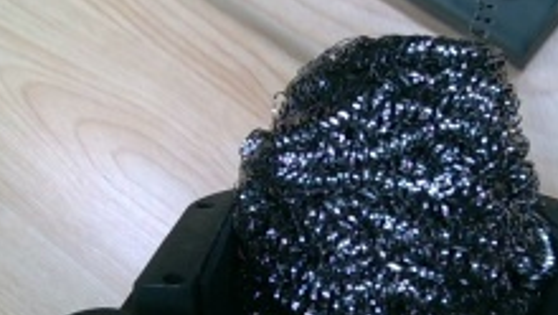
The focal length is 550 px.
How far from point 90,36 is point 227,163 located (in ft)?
0.27

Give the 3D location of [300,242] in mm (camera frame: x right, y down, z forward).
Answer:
(3, 11, 71)

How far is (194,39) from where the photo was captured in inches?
9.25

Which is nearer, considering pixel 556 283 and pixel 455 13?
pixel 556 283

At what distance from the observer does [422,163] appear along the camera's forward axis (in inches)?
2.71

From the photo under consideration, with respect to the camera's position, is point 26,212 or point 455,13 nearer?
point 455,13

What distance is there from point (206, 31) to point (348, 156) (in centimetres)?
17.5

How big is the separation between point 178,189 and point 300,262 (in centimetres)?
16.4

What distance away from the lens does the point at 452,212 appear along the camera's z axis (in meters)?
0.07

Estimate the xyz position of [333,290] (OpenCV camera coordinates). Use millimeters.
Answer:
(7, 17, 69)

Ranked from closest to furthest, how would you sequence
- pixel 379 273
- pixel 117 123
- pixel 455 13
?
pixel 379 273 → pixel 455 13 → pixel 117 123

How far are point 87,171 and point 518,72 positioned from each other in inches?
6.98

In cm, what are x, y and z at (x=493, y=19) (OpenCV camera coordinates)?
(7.5, -4.8, 19.1)

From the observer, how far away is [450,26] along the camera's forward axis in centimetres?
20.8

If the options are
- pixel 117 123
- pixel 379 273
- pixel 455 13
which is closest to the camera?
pixel 379 273

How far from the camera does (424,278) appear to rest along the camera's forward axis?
67mm

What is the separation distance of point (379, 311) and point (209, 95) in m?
0.17

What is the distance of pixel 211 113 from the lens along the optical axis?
229mm

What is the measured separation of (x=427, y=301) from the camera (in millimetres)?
67

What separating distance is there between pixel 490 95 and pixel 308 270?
33mm

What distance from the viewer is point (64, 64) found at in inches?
9.77

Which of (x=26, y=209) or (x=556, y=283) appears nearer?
(x=556, y=283)

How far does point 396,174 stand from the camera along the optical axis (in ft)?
0.23
